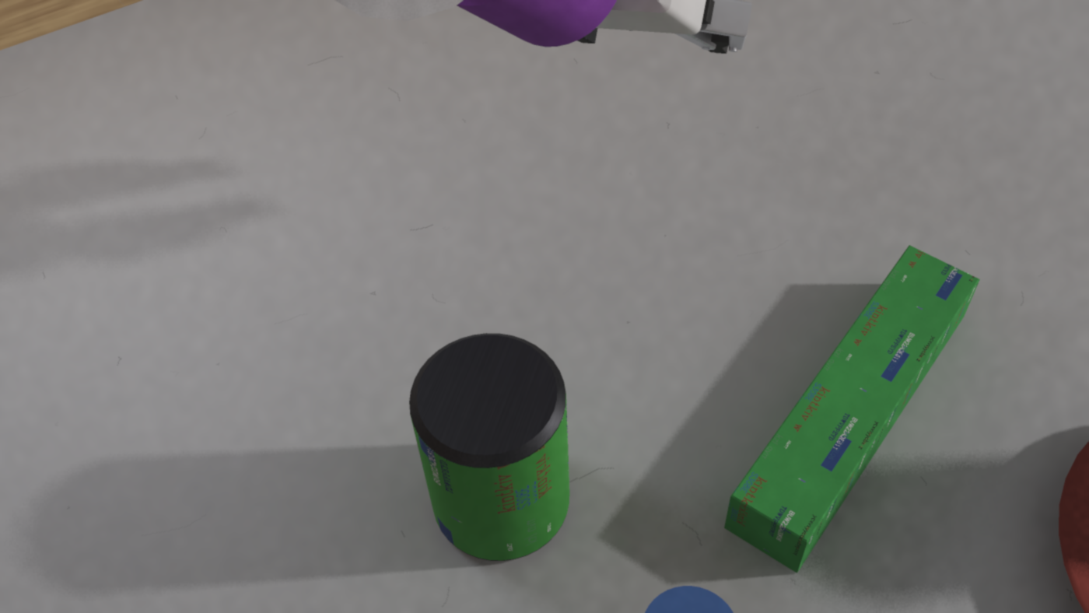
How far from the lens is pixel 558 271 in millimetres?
742

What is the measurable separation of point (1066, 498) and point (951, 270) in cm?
14.3

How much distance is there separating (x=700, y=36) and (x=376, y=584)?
0.33m

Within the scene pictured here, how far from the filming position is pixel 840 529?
635 millimetres

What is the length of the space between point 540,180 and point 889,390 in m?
0.27

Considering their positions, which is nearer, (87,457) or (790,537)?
(790,537)

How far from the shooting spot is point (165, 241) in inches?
30.21

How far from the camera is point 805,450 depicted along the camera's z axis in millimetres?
620

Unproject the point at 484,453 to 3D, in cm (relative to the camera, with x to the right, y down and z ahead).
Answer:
(-2.7, 6.6, 54.4)

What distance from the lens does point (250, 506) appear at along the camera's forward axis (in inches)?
25.76

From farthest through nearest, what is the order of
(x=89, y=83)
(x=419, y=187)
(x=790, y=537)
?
(x=89, y=83) > (x=419, y=187) > (x=790, y=537)

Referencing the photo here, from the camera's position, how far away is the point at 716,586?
61.8 cm

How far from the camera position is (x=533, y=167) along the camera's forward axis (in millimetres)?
794

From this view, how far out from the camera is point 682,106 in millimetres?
823

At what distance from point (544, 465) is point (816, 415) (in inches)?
6.27

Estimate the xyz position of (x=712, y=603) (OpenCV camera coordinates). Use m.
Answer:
(0.052, 0.092, 0.372)

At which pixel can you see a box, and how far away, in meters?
[849,408], 0.634 meters

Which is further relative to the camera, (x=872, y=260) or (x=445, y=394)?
(x=872, y=260)
